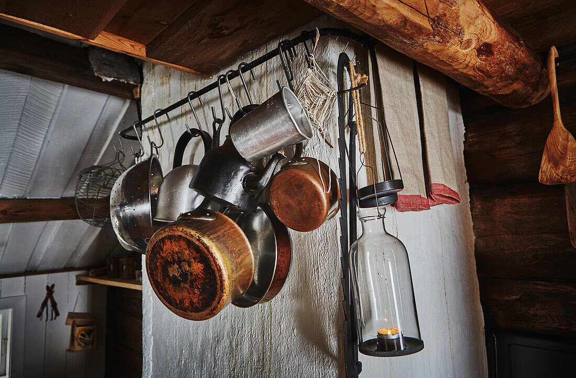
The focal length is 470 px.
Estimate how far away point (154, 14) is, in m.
0.938
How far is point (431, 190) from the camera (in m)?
0.884
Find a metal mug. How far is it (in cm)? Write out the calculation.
Pixel: (271, 126)
Opposite edges: (235, 147), (303, 109)
Apparent span = sqrt((303 - 235)^2 + (147 - 109)^2) = 78 px
Physical span: about 12.4 cm
Depth = focal length * physical span / apparent span = 470 * 12.4 / 78 = 74.7 cm
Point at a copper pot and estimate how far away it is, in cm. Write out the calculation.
Pixel: (200, 264)
Opposite edges: (165, 305), (233, 222)
Apparent span = sqrt((233 - 165)^2 + (305 - 222)^2) = 107 px
Physical span: about 17.2 cm
Depth = focal length * physical span / apparent span = 470 * 17.2 / 107 = 75.6 cm
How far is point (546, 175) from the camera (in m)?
0.941
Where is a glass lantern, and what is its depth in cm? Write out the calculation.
Pixel: (383, 292)
Opposite edges: (370, 215), (393, 355)
Apparent span = sqrt((393 - 370)^2 + (355 - 215)^2) = 142 px
Physical span: about 23.5 cm
Depth = focal length * physical span / apparent span = 470 * 23.5 / 142 = 77.8 cm
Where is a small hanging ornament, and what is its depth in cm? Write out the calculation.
Pixel: (317, 93)
Opposite edges: (317, 28), (330, 147)
Apparent span = sqrt((330 - 317)^2 + (147 - 28)^2) = 120 px
Physical span: about 20.3 cm
Depth = focal length * physical span / apparent span = 470 * 20.3 / 120 = 79.5 cm
